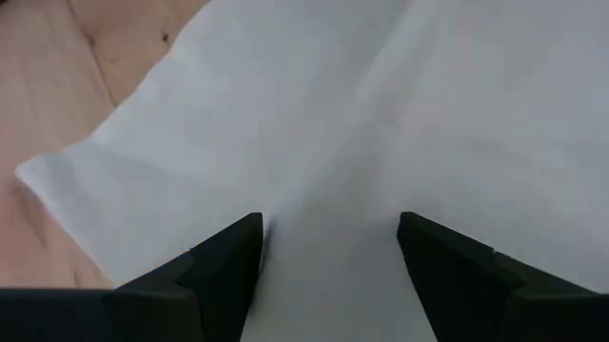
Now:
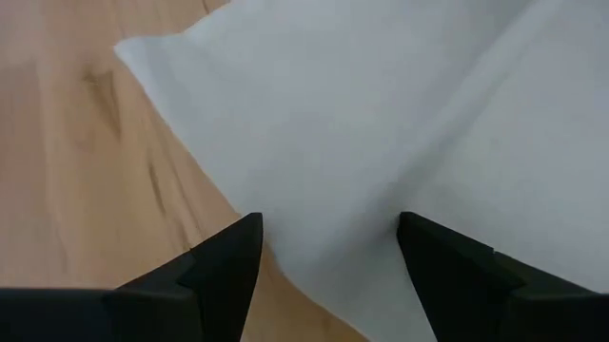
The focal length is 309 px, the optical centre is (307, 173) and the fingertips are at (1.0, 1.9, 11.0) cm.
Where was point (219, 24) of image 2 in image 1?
[121, 121]
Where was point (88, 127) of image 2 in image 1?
[16, 240]
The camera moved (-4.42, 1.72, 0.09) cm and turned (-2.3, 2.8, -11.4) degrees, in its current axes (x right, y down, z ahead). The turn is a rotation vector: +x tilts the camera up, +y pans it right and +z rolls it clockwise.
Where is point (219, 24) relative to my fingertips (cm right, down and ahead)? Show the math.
Match in image 1: (121, 121)
Lens distortion: small
Corrected for the turn = (121, 121) rotated by (2.3, -2.8, 11.4) degrees = (114, 68)
Parallax in x = 114 − 219 = -105 px
Pixels from centre = 114 − 307 = -193 px
Depth = (focal length × move right − pixels from centre × move ahead) / parallax = (309 × (-4.42) − (-193) × 0.09) / (-105) = (-1365.78 − (-17.37)) / (-105) = -1348.41 / (-105) = 12.8 cm
Right of the camera = (x − centre x) × depth / focal length = (219 − 307) × 12.8 / 309 = -3.6 cm
Down from the camera = (y − centre y) × depth / focal length = (24 − 173) × 12.8 / 309 = -6.2 cm
Offset = (right, down, depth) − fingertips = (-3.6, -6.2, 12.8) − (1.0, 1.9, 11.0) = (-4.6, -8.1, 1.8) cm
Between the fingers? no
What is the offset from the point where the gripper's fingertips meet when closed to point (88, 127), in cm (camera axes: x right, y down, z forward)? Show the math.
Match in image 1: (16, 240)
Lens distortion: small
Corrected for the turn = (16, 240) rotated by (2.3, -2.8, 11.4) degrees = (-19, 167)
Parallax in x = -19 − 88 = -107 px
Pixels from centre = -19 − 307 = -326 px
Depth = (focal length × move right − pixels from centre × move ahead) / parallax = (309 × (-4.42) − (-326) × 0.09) / (-107) = (-1365.78 − (-29.34)) / (-107) = -1336.44 / (-107) = 12.5 cm
Right of the camera = (x − centre x) × depth / focal length = (88 − 307) × 12.5 / 309 = -8.9 cm
Down from the camera = (y − centre y) × depth / focal length = (127 − 173) × 12.5 / 309 = -1.9 cm
Offset = (right, down, depth) − fingertips = (-8.9, -1.9, 12.5) − (1.0, 1.9, 11.0) = (-9.9, -3.8, 1.5) cm
Between the fingers? no
